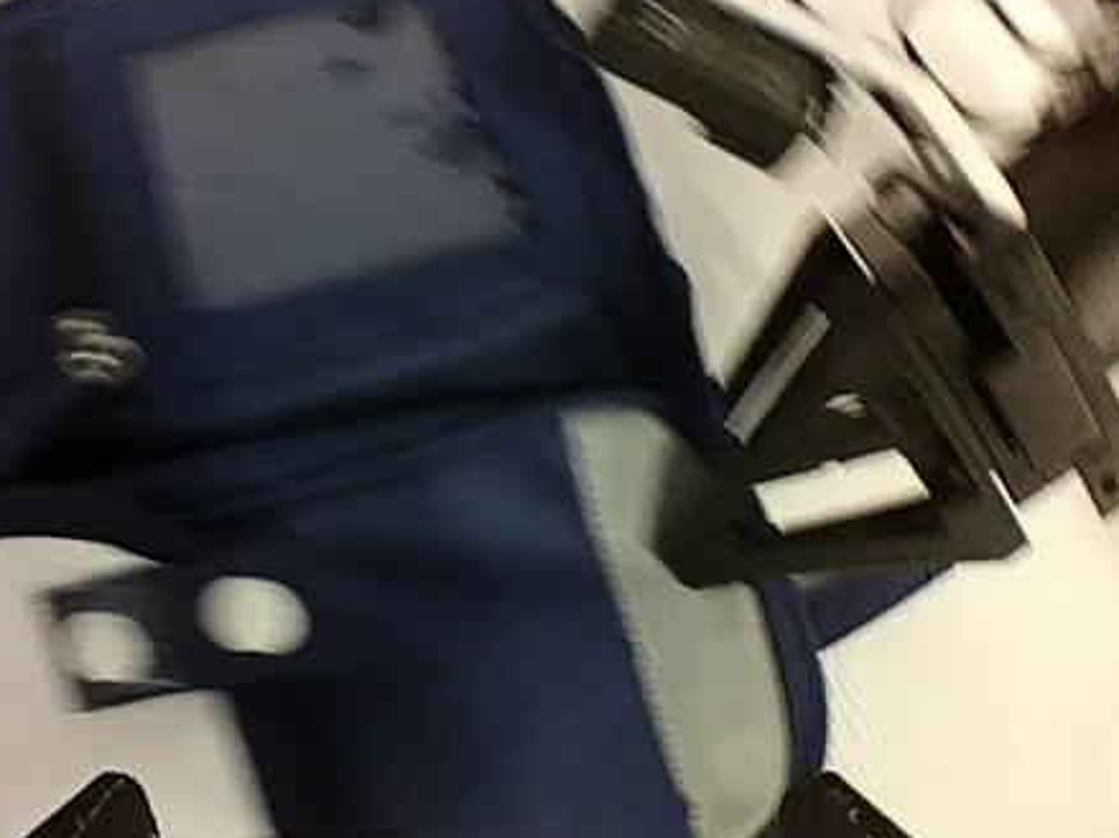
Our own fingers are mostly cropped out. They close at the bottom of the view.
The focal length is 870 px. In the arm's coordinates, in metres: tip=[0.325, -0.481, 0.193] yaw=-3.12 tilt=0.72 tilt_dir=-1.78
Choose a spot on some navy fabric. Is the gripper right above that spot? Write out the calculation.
Navy fabric: at (398, 551)
Where the gripper would land: (410, 728)
Error right in the image ≈ -0.002 m
Error up in the image ≈ 0.037 m
Image right, in the arm's axes = (cos(yaw), sin(yaw)) = (cos(-3.12), sin(-3.12)) = (-1.000, -0.022)
Image up, in the arm's axes = (-sin(yaw), cos(yaw)) = (0.022, -1.000)
Move = error right * image right + error up * image up = -0.002 * (-1.000, -0.022) + 0.037 * (0.022, -1.000) = (0.003, -0.037) m
New position = tip + move = (0.325, -0.481) + (0.003, -0.037) = (0.328, -0.518) m
Distance to move = sqrt(0.003^2 + (-0.037)^2) = 0.037 m
Lined up (within 0.02 m)? 0.037 >= 0.02, so no
